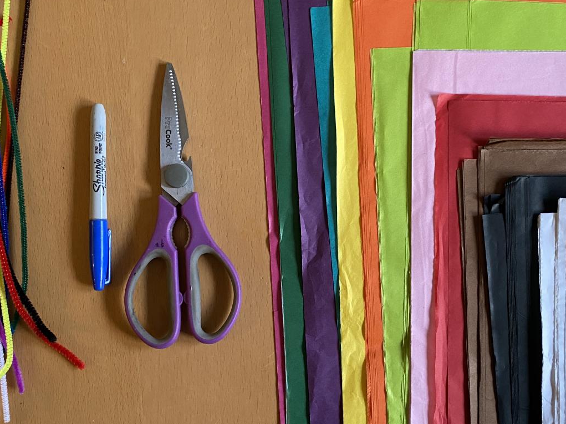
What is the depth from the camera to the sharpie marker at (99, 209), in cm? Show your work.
Edges: (100, 103), (100, 290)
Physical size across the view ≈ 17.0 cm
Size in the image = 290 − 103 = 187 px
Focal length ≈ 590 px
Depth = focal length × physical size ÷ size in the image = 590 × 17.0 ÷ 187 = 53.6 cm
